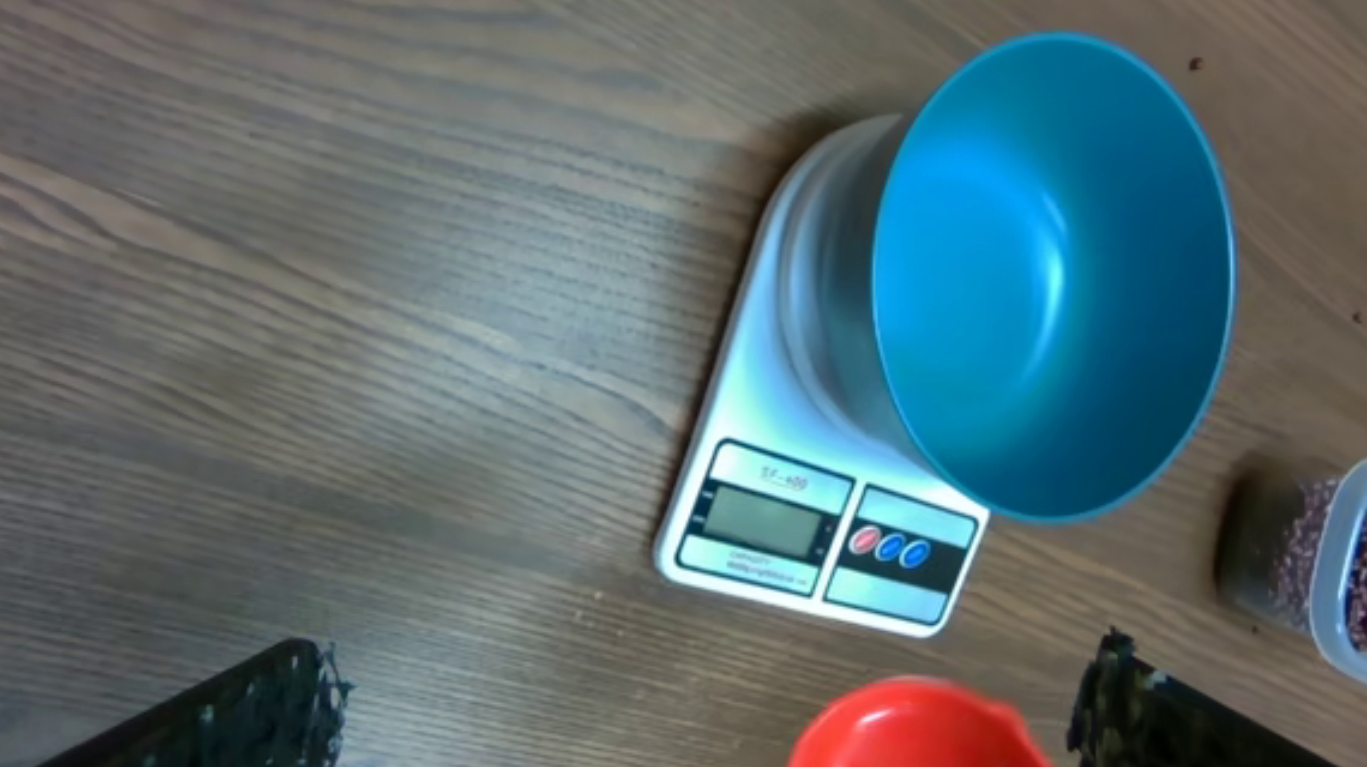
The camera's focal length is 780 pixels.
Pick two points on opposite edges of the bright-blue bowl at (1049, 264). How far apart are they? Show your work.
Real span ≈ 16.5 cm
Edge pixels: (1054, 34), (1054, 518)
Span in the image = 518 - 34 = 484 px
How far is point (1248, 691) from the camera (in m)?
0.491
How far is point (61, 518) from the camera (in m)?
0.242
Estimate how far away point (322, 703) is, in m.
0.095
